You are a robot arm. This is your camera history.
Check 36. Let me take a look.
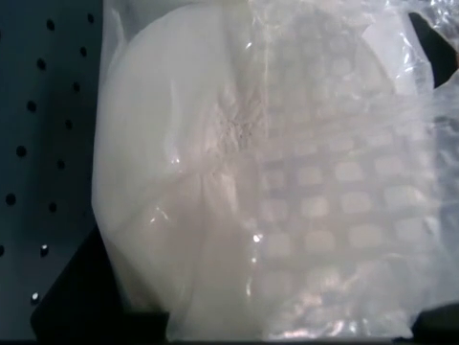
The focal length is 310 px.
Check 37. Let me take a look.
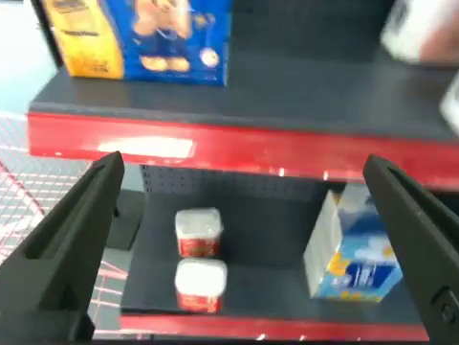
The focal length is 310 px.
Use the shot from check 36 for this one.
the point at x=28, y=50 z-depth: 17.0 centimeters
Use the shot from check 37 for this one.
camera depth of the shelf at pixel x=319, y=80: 34.4 centimeters
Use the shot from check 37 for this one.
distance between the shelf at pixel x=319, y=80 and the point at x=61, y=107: 26.1 centimeters
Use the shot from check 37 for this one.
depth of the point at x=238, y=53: 37.7 centimeters
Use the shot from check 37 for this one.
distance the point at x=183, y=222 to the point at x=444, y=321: 55.1 centimeters
